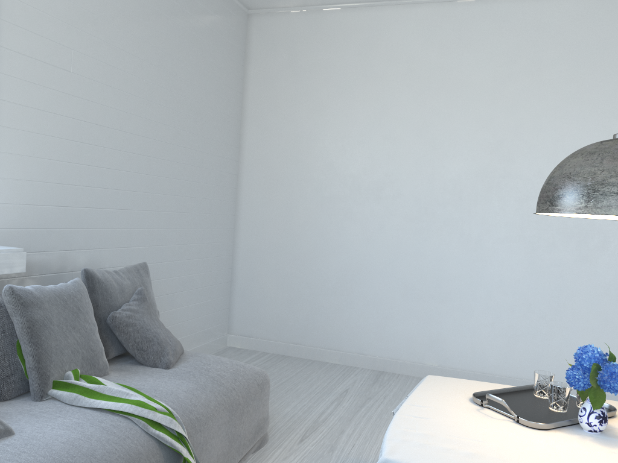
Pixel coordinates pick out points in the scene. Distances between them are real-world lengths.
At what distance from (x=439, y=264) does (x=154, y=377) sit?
3.09 meters

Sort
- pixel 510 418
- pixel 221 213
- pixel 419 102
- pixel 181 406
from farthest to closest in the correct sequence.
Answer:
pixel 221 213 → pixel 419 102 → pixel 181 406 → pixel 510 418

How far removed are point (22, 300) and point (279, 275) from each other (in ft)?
10.9

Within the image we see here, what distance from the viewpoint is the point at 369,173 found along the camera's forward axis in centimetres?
541

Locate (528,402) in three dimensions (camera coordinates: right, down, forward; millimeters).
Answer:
(1022, 750, 2486)

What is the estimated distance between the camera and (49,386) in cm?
262

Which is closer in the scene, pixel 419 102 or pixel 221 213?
pixel 419 102

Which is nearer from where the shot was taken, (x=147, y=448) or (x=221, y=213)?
(x=147, y=448)

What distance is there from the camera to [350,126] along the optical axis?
5.47m

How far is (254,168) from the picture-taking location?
582 centimetres

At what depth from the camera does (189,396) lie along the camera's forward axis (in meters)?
2.89

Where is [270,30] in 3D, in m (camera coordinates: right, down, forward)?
(-0.41, -2.26, 5.73)

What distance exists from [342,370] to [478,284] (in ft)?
5.14

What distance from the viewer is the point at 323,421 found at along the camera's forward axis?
3968 millimetres

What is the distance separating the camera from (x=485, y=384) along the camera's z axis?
275 cm

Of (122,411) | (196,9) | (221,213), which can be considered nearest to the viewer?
(122,411)

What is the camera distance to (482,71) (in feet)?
16.5

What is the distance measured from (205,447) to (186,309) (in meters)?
2.48

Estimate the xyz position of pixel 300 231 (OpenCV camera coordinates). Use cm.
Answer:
(-9, -10, 567)

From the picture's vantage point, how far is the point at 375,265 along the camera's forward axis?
5414mm

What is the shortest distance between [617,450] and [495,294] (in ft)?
10.1

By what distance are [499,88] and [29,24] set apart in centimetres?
389

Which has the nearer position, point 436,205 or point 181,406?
point 181,406
